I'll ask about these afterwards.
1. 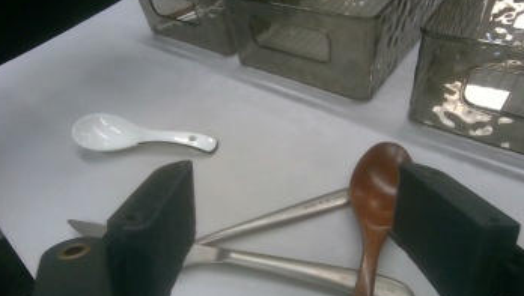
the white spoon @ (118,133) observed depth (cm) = 30.1
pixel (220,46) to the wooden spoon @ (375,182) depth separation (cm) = 16.1
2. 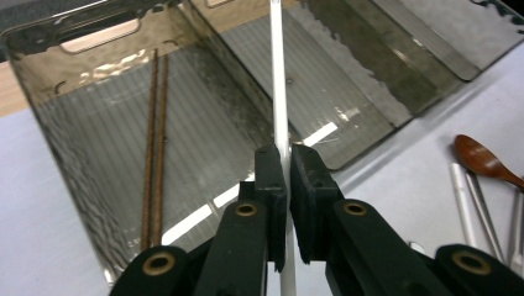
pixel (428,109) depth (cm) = 32.4
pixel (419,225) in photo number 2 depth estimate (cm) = 28.4
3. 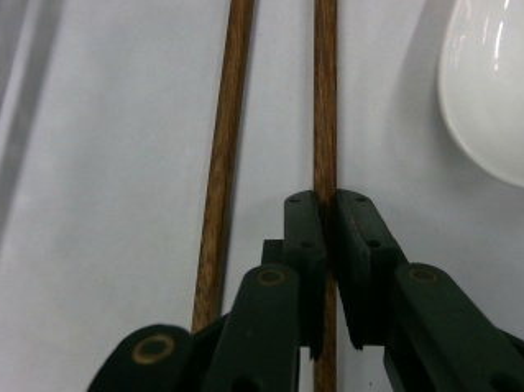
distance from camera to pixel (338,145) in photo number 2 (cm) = 31.0
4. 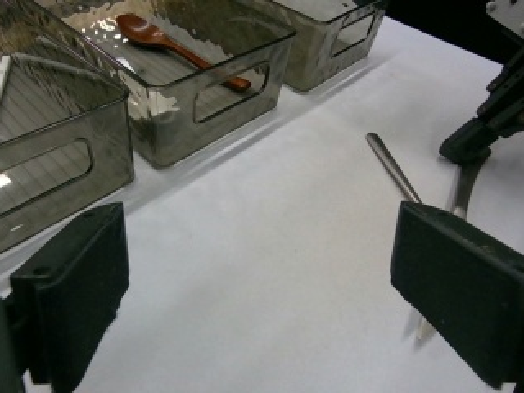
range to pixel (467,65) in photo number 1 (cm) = 20.2
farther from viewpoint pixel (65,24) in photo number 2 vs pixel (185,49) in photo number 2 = pixel (185,49) in photo number 2
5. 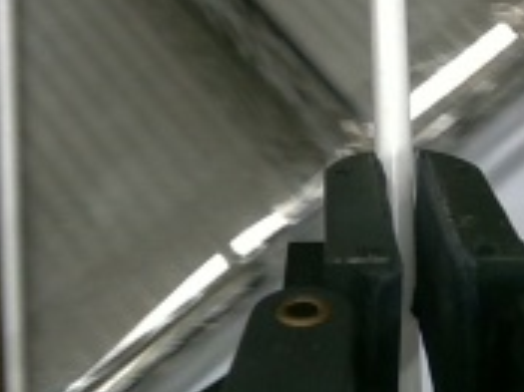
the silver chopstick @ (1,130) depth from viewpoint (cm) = 28.0
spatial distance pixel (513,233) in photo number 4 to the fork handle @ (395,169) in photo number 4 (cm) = 10.2
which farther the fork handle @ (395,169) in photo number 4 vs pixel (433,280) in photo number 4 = fork handle @ (395,169) in photo number 4
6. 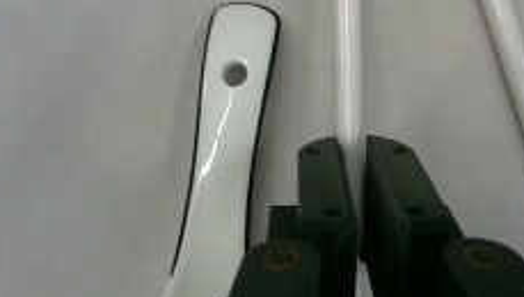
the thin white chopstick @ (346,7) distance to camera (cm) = 12.5
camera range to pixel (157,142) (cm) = 13.1
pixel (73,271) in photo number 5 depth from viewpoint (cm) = 26.1
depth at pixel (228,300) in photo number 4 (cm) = 21.9
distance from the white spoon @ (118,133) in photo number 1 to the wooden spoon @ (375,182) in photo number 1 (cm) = 22.8
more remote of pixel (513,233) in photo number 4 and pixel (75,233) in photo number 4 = pixel (513,233) in photo number 4
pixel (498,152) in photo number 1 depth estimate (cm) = 22.6
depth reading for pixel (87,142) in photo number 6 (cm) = 13.2
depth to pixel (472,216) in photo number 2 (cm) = 29.4
